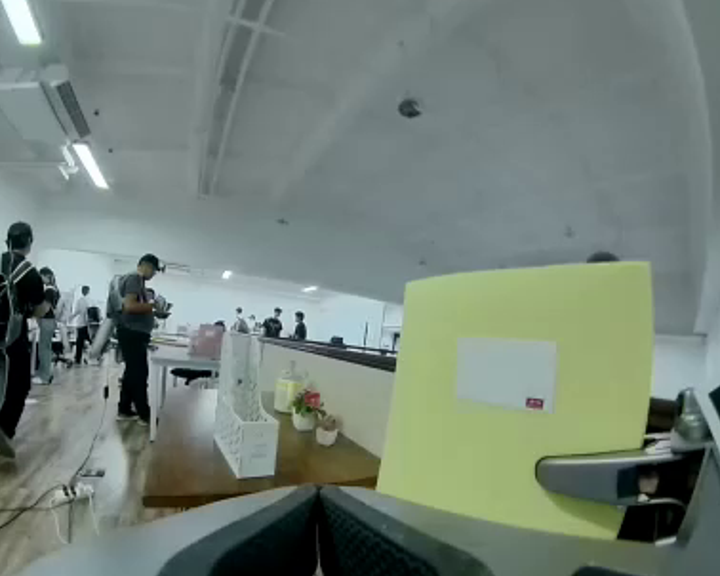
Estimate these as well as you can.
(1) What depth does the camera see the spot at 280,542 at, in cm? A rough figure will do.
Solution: It's roughly 6 cm from the lens.
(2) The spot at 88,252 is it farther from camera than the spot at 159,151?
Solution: Yes
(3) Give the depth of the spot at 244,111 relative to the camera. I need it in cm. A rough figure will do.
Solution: The camera is 304 cm from the spot at 244,111.
